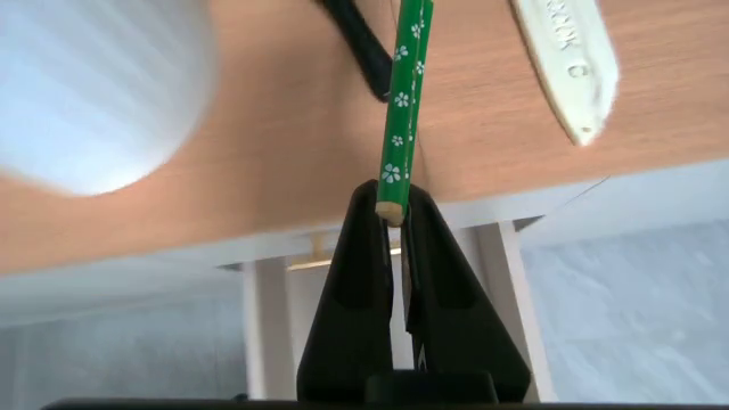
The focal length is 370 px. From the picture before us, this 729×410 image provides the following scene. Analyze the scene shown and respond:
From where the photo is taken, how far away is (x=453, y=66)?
0.703 ft

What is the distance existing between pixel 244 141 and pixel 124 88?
0.06 meters

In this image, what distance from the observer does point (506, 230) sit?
44.2cm

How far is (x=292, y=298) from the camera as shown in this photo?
57.2cm

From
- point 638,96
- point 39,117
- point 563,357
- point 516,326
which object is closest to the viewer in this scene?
point 39,117

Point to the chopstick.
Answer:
(404, 103)

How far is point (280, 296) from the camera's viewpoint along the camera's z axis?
0.54 m

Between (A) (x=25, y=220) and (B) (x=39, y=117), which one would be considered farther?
(A) (x=25, y=220)

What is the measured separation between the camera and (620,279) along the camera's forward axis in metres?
0.87

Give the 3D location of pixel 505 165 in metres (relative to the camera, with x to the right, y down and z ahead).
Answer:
(0.074, -0.020, 0.196)

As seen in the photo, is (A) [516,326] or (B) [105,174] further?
(A) [516,326]

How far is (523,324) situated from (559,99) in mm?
300

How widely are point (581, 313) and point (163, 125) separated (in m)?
0.96

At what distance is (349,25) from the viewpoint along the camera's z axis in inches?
8.58

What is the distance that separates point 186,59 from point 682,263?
1.10m

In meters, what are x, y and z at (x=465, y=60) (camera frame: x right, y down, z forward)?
(0.058, -0.082, 0.215)

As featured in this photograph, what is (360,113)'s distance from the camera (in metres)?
0.21

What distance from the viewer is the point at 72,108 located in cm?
15.3
